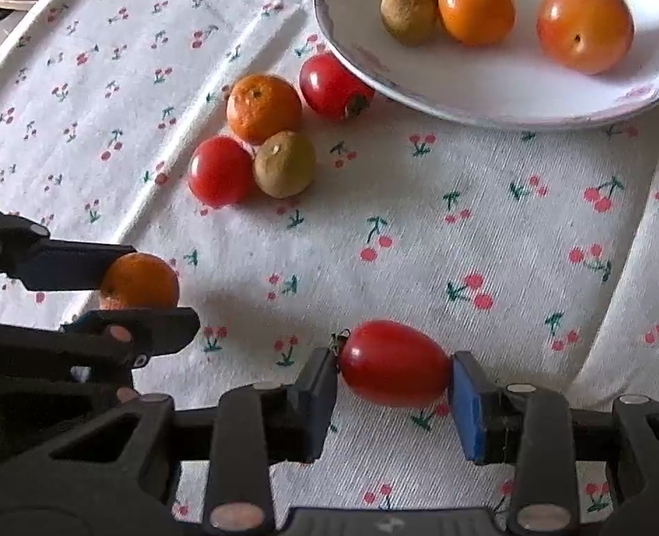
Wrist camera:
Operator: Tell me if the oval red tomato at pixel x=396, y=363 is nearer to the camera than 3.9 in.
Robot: Nope
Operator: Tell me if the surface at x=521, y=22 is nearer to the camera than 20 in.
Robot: Yep
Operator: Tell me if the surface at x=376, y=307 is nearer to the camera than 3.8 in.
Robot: Nope
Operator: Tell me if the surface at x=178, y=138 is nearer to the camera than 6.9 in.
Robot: Nope
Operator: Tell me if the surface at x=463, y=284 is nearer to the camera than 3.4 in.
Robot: Nope
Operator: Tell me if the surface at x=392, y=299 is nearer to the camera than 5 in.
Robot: Nope
